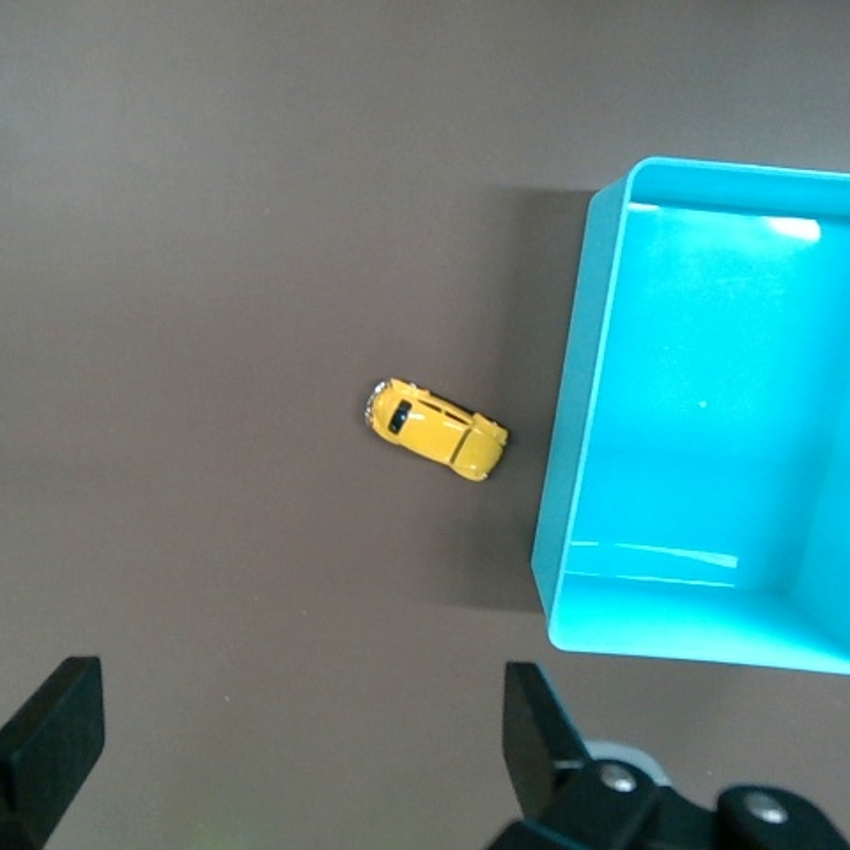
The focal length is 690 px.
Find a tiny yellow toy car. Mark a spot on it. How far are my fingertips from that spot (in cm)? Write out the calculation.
Where the fingertips would meet: at (309, 677), depth ≈ 16.4 cm
Tiny yellow toy car: at (411, 417), depth ≈ 50.5 cm
Ahead = object depth − fingertip depth = 50.5 − 16.4 = 34.1 cm
Right of the fingertips ≈ 5.2 cm
Down from the fingertips ≈ -6.8 cm
Distance = √(ahead² + right² + down²) = √(34.1² + 5.2² + (-6.8)²) = 35.2 cm
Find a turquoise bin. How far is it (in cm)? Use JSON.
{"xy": [730, 503], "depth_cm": 54.1}
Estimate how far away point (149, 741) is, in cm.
61.1
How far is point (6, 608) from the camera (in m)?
0.582
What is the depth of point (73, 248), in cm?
50.8
